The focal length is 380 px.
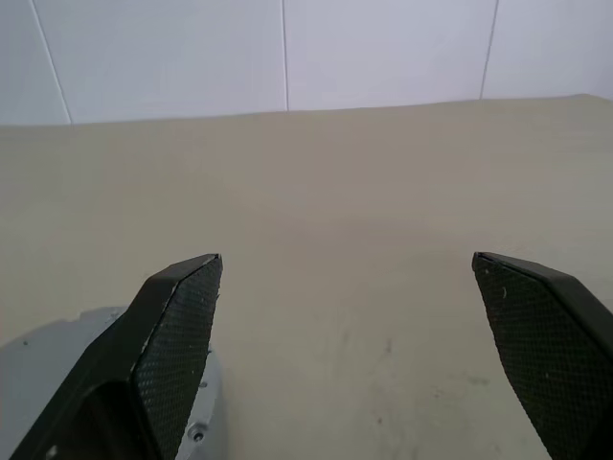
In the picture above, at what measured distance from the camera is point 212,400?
0.161 metres

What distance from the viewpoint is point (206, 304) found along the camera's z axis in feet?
0.296

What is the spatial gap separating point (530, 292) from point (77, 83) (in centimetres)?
71.5

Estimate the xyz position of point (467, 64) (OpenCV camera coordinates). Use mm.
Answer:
(306, -314, 711)

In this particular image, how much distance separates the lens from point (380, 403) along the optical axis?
160 millimetres

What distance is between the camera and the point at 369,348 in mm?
186

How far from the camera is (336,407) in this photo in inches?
6.31

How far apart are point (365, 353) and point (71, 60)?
0.653m

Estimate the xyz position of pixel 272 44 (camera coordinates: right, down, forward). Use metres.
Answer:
(-0.054, -0.309, 0.626)

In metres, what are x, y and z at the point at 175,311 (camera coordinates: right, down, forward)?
(-0.024, 0.015, 0.071)

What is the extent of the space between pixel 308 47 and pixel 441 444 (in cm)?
63.5

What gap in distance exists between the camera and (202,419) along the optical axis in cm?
15.1

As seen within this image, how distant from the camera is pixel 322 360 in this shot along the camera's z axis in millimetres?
182

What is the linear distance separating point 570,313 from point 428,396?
108 millimetres

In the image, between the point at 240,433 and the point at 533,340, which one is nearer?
the point at 533,340

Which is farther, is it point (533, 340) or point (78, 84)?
point (78, 84)

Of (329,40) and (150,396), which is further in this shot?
(329,40)

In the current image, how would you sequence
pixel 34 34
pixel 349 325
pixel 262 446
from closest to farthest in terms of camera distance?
pixel 262 446
pixel 349 325
pixel 34 34

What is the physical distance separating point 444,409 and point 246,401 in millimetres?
82

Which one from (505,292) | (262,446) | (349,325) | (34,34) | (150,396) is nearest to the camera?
(150,396)

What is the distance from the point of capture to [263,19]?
608 mm

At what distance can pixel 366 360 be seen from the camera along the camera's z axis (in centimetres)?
18.0

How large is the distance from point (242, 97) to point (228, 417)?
592 mm
